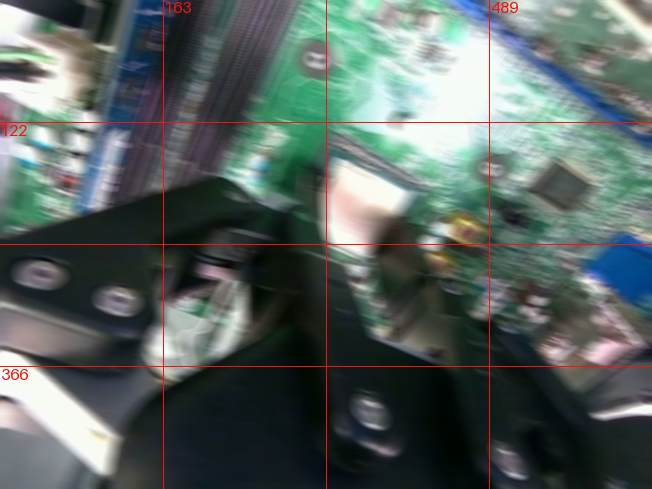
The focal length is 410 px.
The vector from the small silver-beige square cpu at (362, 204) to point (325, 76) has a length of 46 mm.
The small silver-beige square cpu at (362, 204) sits 148 mm from the camera.
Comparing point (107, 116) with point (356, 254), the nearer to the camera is point (107, 116).
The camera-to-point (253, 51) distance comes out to 127 mm.
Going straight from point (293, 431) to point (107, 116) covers 97 mm.
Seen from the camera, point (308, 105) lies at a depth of 139 mm.
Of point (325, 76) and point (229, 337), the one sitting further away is point (229, 337).
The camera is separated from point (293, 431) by 64 mm.
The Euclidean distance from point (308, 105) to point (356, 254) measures 59 mm.
